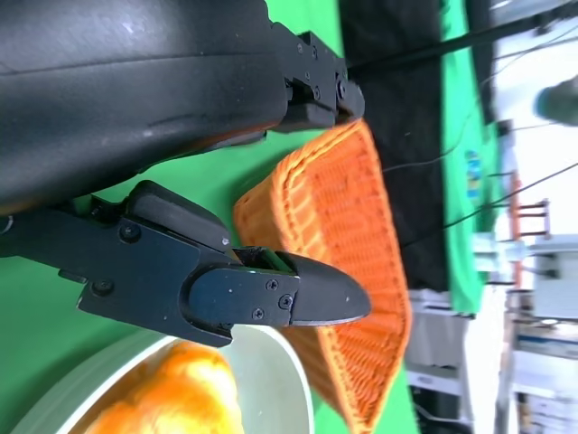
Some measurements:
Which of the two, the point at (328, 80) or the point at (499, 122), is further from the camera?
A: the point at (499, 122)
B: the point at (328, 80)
A
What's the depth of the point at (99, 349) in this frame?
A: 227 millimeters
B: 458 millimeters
A
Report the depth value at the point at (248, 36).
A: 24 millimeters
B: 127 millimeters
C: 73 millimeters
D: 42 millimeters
C
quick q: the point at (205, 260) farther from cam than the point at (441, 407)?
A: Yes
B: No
B
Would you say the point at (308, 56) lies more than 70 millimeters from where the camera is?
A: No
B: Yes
B
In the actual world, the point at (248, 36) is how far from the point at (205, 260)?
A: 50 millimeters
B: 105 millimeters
A
